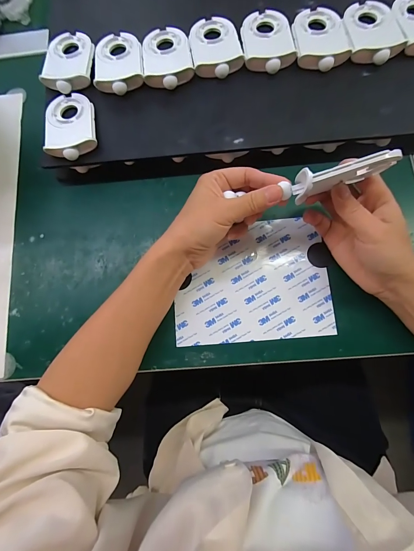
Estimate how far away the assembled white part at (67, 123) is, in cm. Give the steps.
Edge pixels: (72, 93), (71, 161)
Real size ≈ 7.8 cm
Apparent size = √((72 − 71)² + (161 − 93)²) = 68 px
Focal length ≈ 280 px
Distance from the camera = focal length × real size / apparent size = 280 × 7.8 / 68 = 32.1 cm
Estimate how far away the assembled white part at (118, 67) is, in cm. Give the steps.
Edge pixels: (120, 32), (119, 95)
Real size ≈ 7.5 cm
Apparent size = √((120 − 119)² + (95 − 32)²) = 63 px
Distance from the camera = focal length × real size / apparent size = 280 × 7.5 / 63 = 33.3 cm
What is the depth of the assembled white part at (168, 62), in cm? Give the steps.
Edge pixels: (167, 27), (167, 89)
Real size ≈ 7.4 cm
Apparent size = 89 − 27 = 62 px
Distance from the camera = focal length × real size / apparent size = 280 × 7.4 / 62 = 33.4 cm
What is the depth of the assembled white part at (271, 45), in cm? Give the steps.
Edge pixels: (270, 9), (270, 74)
Real size ≈ 7.5 cm
Apparent size = 74 − 9 = 65 px
Distance from the camera = focal length × real size / apparent size = 280 × 7.5 / 65 = 32.3 cm
